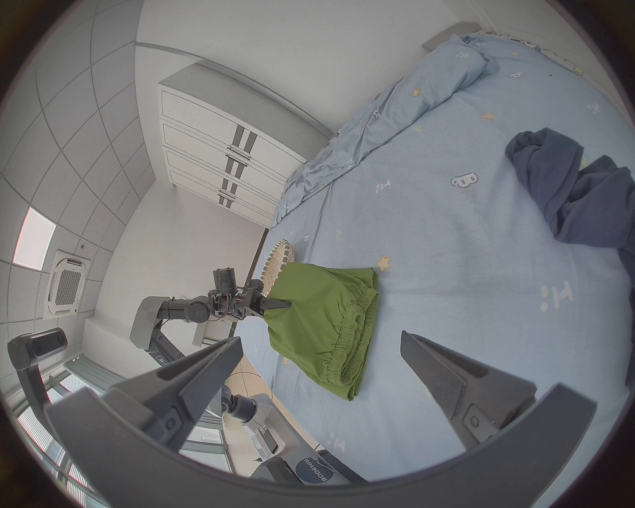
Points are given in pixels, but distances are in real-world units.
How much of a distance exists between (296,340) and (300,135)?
1.603m

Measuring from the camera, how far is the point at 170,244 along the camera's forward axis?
8.916 ft

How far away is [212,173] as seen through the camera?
168.4 centimetres

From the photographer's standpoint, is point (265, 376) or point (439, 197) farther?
point (265, 376)

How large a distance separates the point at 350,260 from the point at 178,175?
8.393ft

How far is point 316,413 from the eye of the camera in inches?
12.15

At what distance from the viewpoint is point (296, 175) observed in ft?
4.091

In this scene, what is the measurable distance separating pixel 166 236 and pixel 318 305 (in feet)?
12.429

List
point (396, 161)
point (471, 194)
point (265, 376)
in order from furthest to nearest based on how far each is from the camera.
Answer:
1. point (265, 376)
2. point (396, 161)
3. point (471, 194)

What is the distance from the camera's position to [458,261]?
224 mm

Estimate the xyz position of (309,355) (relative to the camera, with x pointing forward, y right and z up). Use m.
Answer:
(0.306, -0.014, -0.198)

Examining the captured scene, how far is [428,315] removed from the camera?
233 mm

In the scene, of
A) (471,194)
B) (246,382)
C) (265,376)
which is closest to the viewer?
(471,194)

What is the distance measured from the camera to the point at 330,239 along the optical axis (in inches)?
22.54

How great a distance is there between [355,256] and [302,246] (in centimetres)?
34.9

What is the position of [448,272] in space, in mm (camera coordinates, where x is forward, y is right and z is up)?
(232, 210, -29)

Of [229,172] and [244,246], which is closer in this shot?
[229,172]

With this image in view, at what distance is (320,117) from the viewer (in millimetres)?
1374

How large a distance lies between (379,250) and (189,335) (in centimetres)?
377.1

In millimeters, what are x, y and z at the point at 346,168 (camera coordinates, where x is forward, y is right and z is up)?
(676, 125, 364)

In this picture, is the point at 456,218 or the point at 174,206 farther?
the point at 174,206

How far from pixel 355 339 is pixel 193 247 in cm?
364.3

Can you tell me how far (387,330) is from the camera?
28.2 cm
